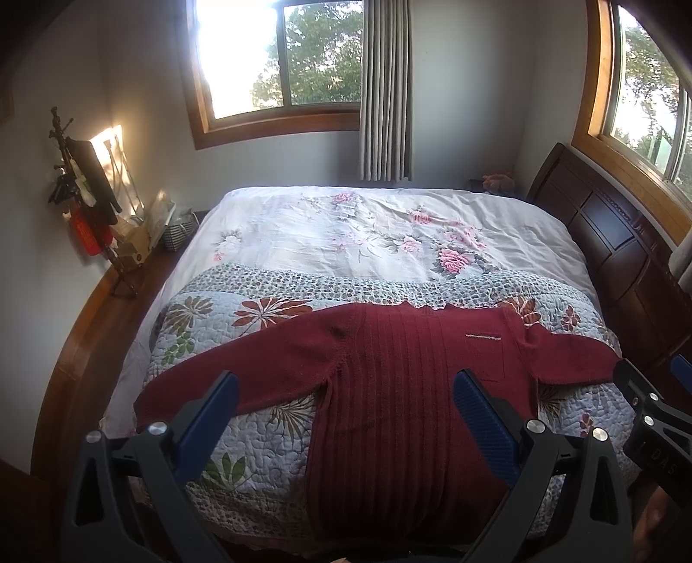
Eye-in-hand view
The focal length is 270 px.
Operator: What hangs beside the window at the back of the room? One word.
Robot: Curtain
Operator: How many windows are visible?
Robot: There are two windows visible.
Operator: How do the point at (488, 243) and the point at (361, 391) compare, which is closer to the camera?
Robot: the point at (361, 391)
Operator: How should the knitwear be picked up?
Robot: Grip it gently and lift it slowly, supporting its weight so the knit doesn't stretch or snag.
Operator: In the actual world, the red sweater at pixel (414, 389) is how far from the point at (310, 389)? Roughly is fine.
Robot: 18 centimeters
